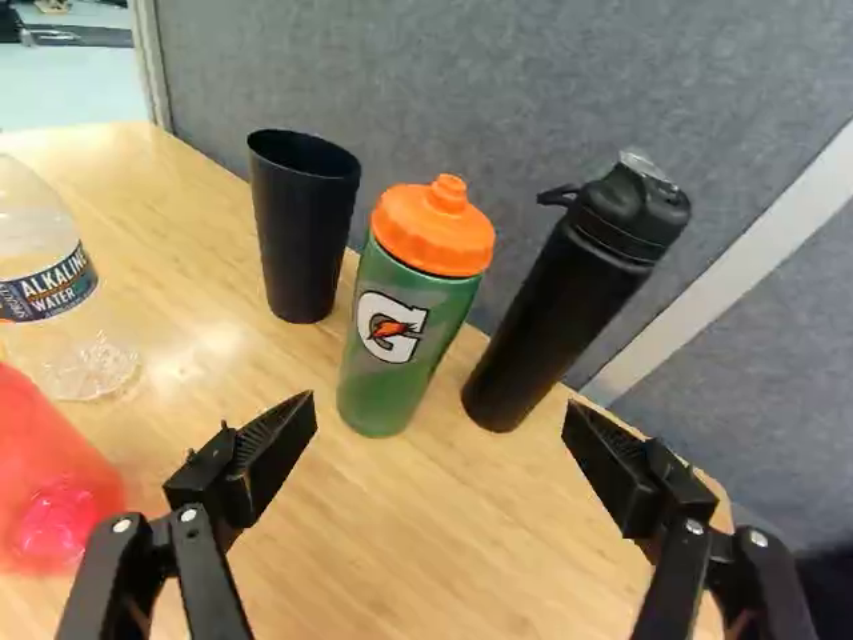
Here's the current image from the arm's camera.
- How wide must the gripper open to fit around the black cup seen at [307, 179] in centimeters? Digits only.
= 7.9
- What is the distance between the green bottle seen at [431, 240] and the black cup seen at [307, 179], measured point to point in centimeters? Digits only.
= 14.4
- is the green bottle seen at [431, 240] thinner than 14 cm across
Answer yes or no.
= Yes
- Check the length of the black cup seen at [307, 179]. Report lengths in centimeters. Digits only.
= 17.6
